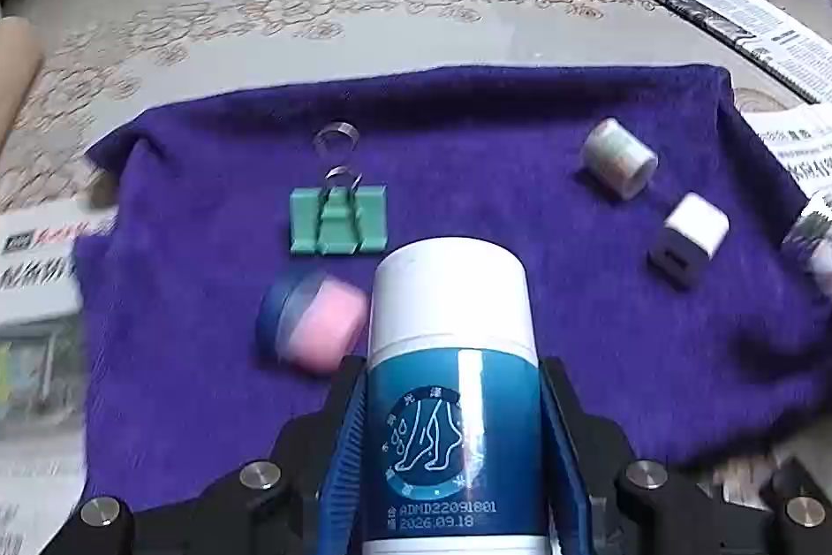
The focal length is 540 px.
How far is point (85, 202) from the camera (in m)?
0.247
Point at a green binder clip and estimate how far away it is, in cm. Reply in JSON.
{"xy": [338, 219], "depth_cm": 23.0}
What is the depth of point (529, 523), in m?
0.084
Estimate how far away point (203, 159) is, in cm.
24.5
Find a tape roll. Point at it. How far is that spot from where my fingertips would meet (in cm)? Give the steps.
Where the fingertips would meet: at (449, 377), depth ≈ 13.1 cm
Tape roll: at (620, 159), depth ≈ 25.6 cm
Forward = object depth - fingertip depth = 25.6 - 13.1 = 12.5 cm
Right of the fingertips ≈ 8.4 cm
Down from the fingertips ≈ -7.2 cm
Distance = √(forward² + right² + down²) = √(12.5² + 8.4² + (-7.2)²) = 16.7 cm
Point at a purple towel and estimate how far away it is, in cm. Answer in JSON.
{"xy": [599, 314], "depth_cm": 22.5}
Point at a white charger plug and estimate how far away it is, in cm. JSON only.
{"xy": [687, 239], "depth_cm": 22.6}
